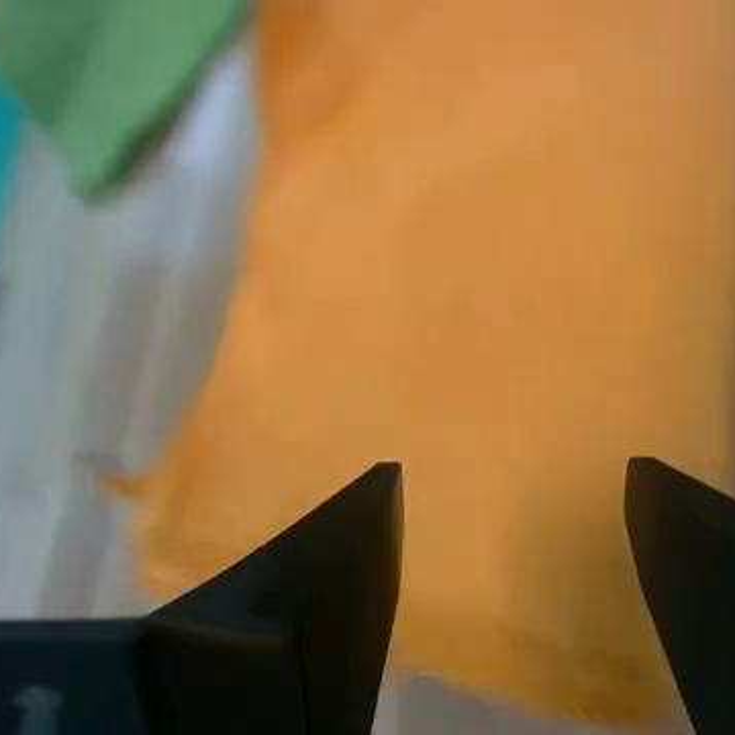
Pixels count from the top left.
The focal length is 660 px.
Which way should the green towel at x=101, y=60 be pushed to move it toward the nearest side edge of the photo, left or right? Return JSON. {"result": "left"}
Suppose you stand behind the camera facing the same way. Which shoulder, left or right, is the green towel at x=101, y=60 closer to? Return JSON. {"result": "left"}
